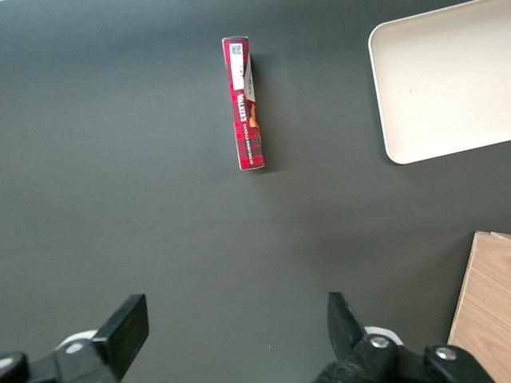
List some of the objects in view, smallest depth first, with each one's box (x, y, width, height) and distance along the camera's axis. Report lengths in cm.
- red Walkers shortbread box: [222, 37, 42, 133]; 49.5 cm
- beige rectangular tray: [369, 0, 142, 164]; 58.6 cm

